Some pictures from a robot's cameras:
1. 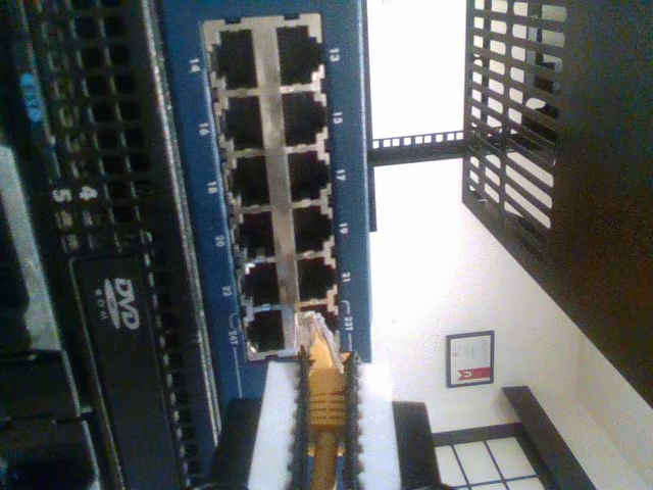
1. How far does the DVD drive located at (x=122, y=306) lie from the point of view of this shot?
14.7 cm.
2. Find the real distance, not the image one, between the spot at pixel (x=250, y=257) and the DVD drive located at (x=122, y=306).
3.3 cm.
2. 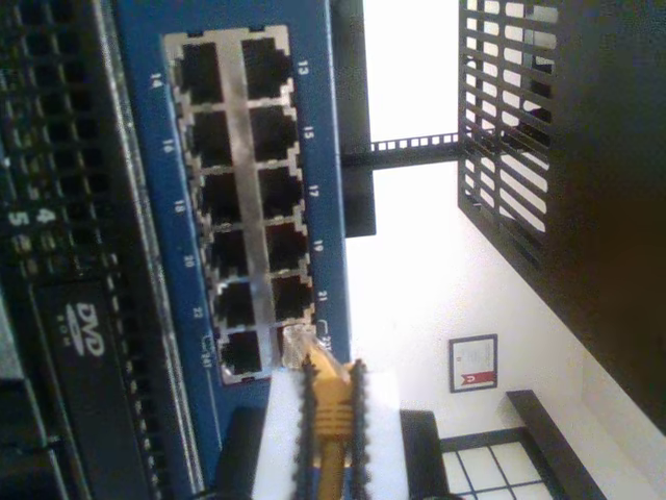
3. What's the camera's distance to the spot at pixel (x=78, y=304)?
14.1 cm.
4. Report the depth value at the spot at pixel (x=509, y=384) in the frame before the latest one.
360.9 cm.
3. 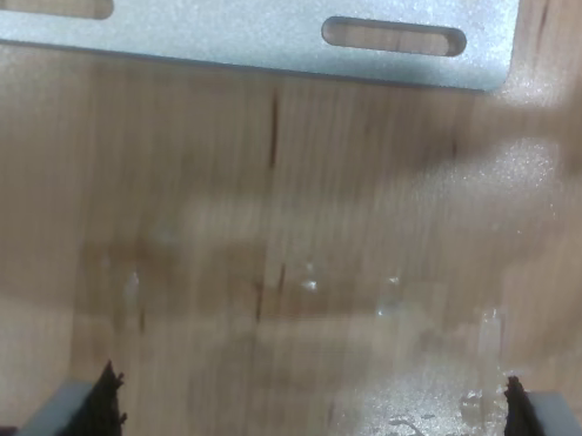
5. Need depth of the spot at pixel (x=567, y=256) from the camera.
17.6 cm.
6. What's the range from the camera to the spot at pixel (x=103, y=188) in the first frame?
13.6 cm.
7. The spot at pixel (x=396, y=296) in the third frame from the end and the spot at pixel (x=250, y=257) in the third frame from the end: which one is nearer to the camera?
The spot at pixel (x=250, y=257) in the third frame from the end.
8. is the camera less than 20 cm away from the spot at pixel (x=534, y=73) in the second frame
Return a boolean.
False
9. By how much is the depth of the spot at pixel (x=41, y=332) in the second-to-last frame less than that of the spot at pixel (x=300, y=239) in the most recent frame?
3.4 cm.
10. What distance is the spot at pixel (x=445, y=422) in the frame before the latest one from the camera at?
369.8 cm.
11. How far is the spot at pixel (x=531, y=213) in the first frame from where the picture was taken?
44.7 cm.
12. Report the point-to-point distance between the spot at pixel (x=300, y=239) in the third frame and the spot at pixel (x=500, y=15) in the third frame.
6.9 cm.
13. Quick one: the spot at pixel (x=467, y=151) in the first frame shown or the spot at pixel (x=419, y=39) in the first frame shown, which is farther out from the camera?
The spot at pixel (x=419, y=39) in the first frame shown.
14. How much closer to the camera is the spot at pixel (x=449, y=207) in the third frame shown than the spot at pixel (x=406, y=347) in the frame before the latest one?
325.3 cm.
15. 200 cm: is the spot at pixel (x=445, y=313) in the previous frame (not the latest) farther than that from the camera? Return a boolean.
True
